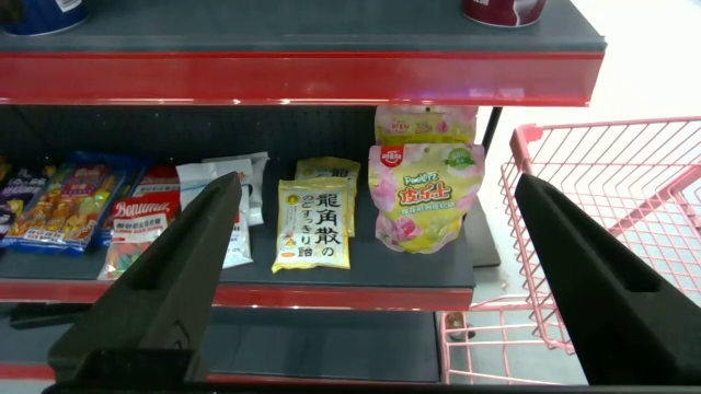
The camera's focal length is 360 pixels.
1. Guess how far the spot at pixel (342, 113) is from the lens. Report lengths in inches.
27.0 inches
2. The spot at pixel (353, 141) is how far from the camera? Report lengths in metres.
0.723 metres
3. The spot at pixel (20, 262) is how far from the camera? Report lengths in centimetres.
63.7 centimetres
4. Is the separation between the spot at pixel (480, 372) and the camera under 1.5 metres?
yep
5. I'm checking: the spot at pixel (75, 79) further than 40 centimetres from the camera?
nope
